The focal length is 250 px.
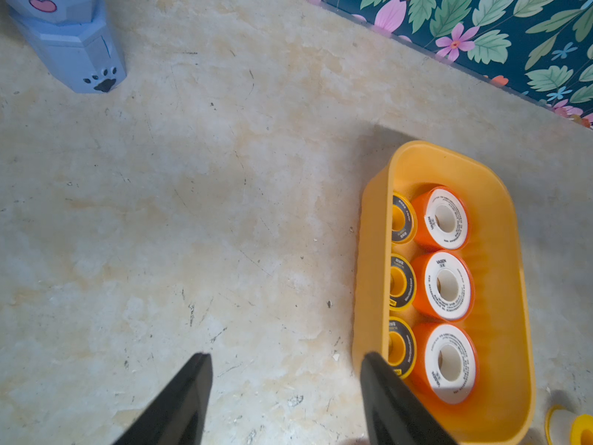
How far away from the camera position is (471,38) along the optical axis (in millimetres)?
412

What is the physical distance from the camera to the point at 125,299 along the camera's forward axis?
0.20 metres

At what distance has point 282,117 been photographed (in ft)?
0.94

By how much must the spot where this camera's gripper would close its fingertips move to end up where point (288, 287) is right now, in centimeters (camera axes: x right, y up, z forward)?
(-0.6, -0.9, 14.8)

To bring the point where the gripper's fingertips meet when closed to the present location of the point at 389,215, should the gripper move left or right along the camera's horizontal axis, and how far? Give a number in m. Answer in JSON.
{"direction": "right", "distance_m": 0.082}

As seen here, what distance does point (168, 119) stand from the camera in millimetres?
242

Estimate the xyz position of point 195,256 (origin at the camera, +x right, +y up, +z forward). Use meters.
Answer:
(-0.092, -0.029, 0.222)

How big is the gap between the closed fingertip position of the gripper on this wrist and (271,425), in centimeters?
16.2

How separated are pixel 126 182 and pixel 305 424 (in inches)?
10.07

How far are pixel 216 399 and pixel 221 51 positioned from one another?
0.32 metres

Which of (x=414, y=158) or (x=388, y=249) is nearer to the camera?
(x=388, y=249)

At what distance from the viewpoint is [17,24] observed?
0.17 m

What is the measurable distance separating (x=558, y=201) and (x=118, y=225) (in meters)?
0.62

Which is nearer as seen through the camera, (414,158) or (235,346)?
(235,346)

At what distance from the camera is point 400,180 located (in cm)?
30.3

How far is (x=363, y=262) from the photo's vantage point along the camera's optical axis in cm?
25.0

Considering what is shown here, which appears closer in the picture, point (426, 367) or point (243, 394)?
point (243, 394)

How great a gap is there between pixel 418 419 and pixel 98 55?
29.2 cm

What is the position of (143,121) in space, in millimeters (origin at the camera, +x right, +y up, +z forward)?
(-146, 90, 234)

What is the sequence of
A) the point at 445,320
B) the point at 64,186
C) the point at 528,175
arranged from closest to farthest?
1. the point at 64,186
2. the point at 445,320
3. the point at 528,175

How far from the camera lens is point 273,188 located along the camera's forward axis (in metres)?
0.26

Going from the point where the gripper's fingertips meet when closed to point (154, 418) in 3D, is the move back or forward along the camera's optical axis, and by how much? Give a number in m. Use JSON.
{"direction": "back", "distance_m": 0.039}

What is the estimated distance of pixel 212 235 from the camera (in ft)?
0.76

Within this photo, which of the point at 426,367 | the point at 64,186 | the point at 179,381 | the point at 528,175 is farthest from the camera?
the point at 528,175

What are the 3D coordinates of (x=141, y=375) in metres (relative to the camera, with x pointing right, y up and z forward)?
(-0.121, -0.112, 0.190)

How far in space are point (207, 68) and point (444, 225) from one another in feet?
1.04

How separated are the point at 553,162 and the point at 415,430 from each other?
0.58m
